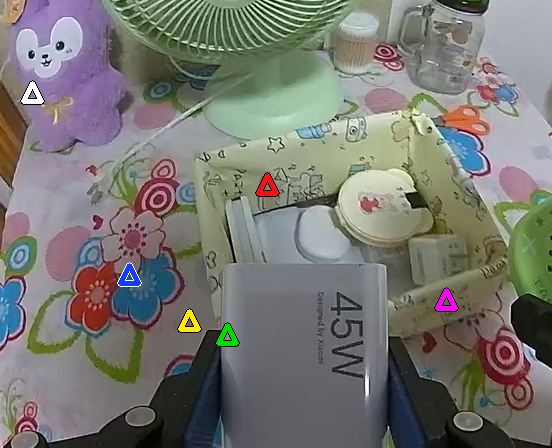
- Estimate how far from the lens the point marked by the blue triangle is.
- Around 35.6 centimeters.
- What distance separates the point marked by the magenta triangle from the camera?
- Estimated at 23.8 centimeters.
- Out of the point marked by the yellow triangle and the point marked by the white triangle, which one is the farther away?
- It's the point marked by the white triangle.
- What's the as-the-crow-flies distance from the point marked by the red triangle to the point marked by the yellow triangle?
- The distance is about 13.3 centimeters.
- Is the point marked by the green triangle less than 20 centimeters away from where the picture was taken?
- yes
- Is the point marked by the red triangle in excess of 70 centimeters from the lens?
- no
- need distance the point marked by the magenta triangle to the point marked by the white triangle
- Around 46.9 centimeters, point to point.
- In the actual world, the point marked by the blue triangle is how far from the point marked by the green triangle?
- approx 28.5 centimeters
